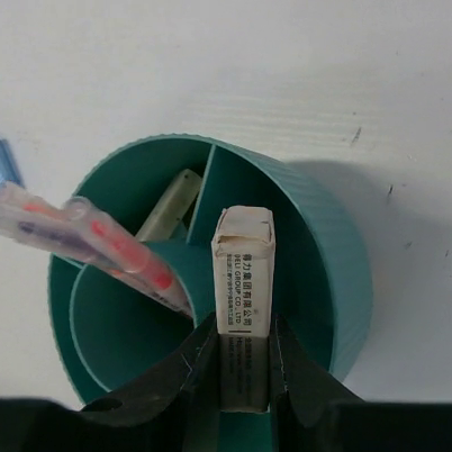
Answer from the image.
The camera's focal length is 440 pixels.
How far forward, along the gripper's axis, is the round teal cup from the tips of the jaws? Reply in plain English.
Looking down the gripper's axis, the fingertips are behind the round teal cup by 22 mm.

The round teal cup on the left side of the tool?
Yes

